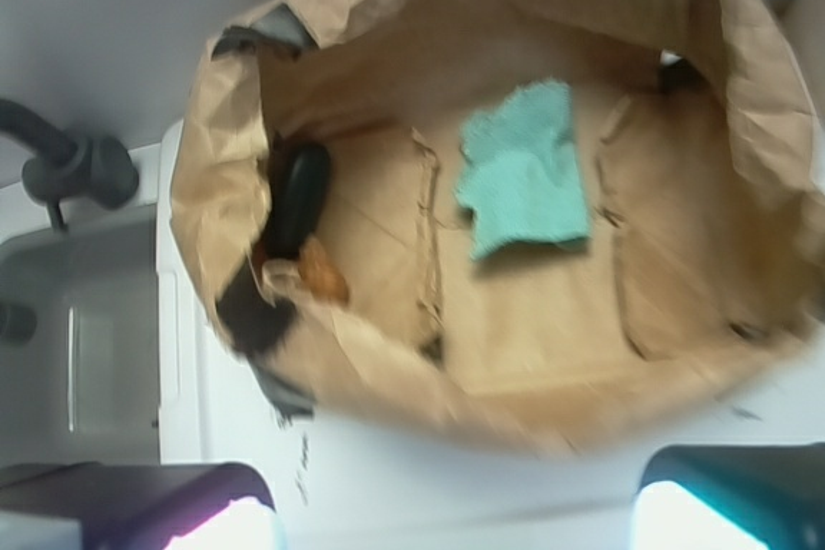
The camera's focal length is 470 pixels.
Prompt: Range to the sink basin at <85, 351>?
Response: 11.6 in

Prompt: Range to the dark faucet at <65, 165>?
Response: 10.6 in

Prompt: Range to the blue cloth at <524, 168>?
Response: 10.1 in

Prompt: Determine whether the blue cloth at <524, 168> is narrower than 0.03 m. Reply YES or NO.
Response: NO

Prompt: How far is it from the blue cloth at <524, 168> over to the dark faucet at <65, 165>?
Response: 10.8 in

